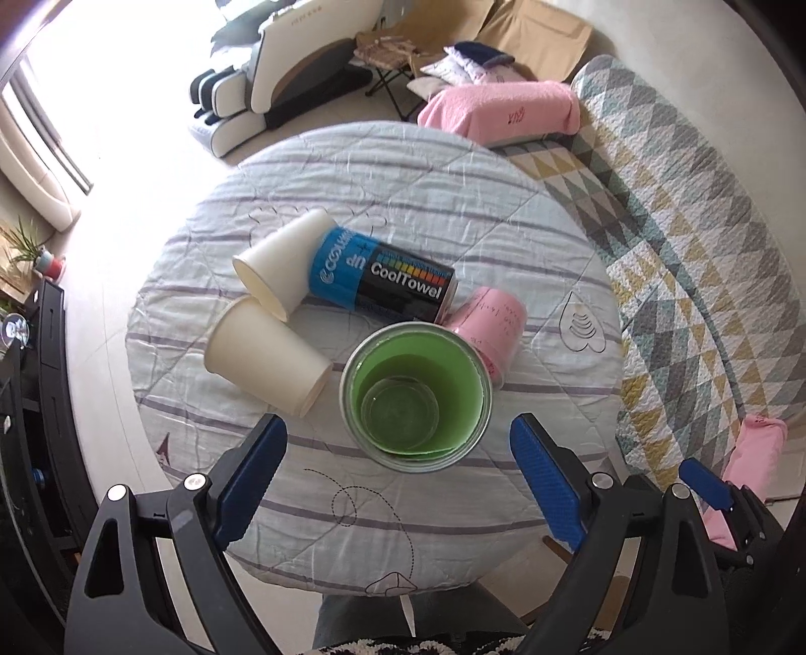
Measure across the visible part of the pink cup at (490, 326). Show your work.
Actual size ≈ 5.5 cm
Edge pixels: (466, 301), (515, 352)
Apparent size = sqrt((515 - 466)^2 + (352 - 301)^2) = 71 px
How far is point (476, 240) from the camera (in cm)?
31.3
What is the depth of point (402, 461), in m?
0.124
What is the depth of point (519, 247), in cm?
31.2
